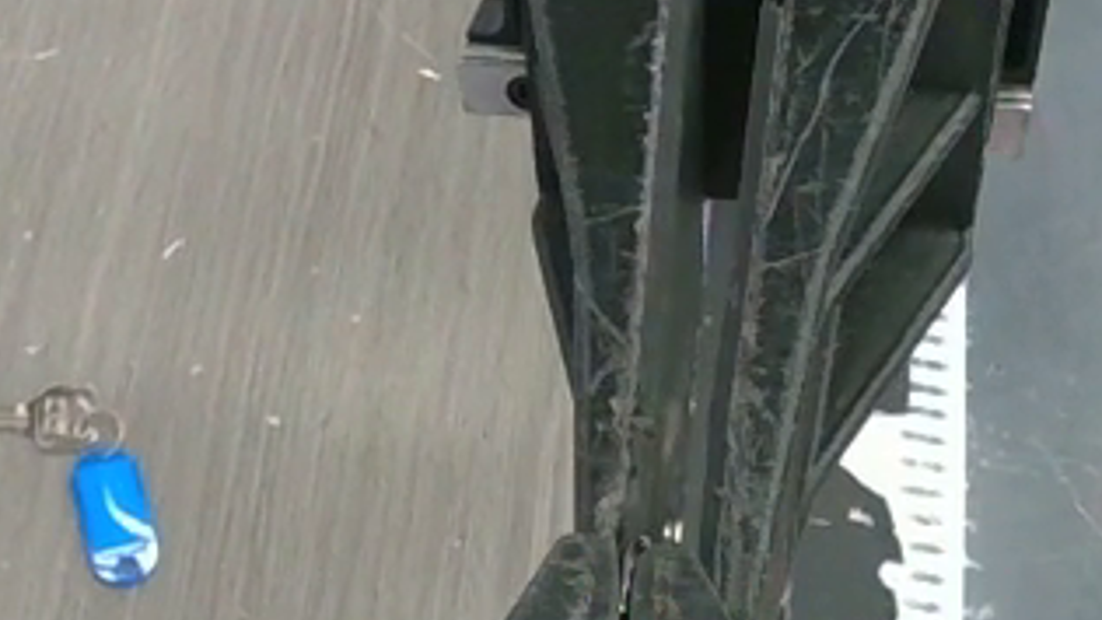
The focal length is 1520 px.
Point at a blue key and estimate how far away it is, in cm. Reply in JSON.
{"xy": [110, 485], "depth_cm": 50.7}
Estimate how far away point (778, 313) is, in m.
0.150
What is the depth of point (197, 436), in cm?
52.5
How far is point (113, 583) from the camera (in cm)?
49.9
